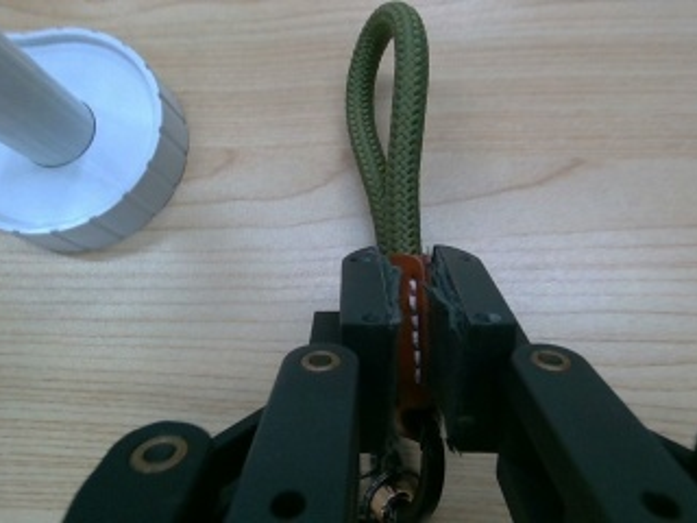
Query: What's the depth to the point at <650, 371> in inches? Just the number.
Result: 5
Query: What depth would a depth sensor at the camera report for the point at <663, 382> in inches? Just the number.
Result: 5
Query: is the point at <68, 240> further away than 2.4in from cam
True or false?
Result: true
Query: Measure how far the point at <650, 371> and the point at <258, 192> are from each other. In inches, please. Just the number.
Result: 5
